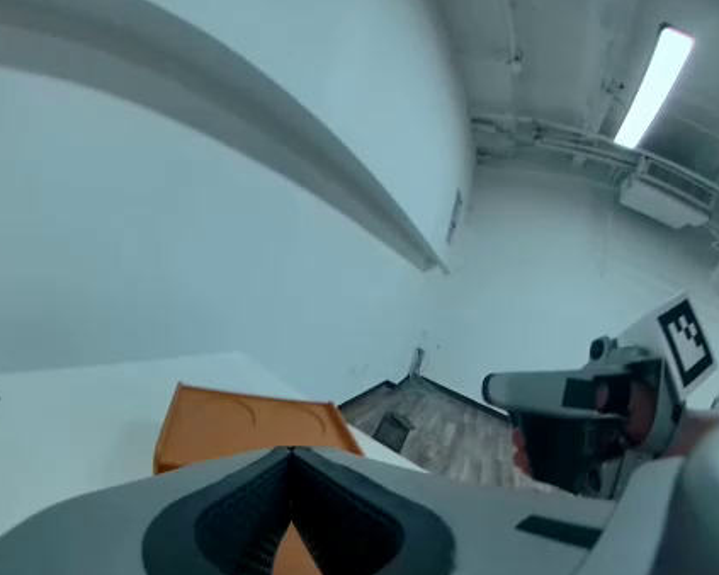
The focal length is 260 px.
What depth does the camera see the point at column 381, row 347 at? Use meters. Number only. 2.25
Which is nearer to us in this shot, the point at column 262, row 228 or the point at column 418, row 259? point at column 262, row 228
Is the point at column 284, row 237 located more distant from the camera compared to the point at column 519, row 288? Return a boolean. False
